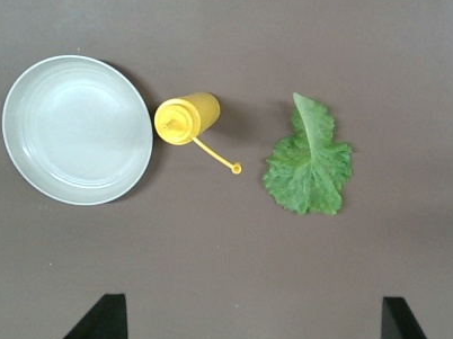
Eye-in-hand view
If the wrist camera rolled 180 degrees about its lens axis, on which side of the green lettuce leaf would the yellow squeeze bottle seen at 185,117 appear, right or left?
right
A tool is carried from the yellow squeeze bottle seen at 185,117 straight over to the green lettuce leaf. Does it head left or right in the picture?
right
